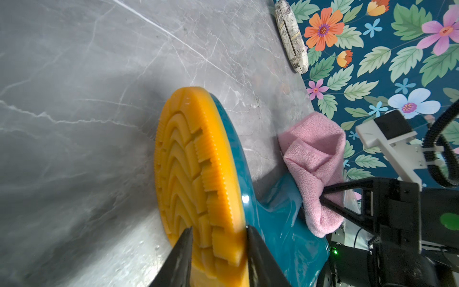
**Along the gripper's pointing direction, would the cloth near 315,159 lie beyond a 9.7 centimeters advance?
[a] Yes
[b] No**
[a] Yes

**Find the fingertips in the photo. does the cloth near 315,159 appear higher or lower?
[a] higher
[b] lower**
[a] higher

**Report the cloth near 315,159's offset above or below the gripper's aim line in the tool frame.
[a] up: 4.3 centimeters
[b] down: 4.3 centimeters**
[b] down: 4.3 centimeters

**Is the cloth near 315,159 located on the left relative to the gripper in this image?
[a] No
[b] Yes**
[a] No

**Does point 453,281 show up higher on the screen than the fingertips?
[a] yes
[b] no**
[b] no

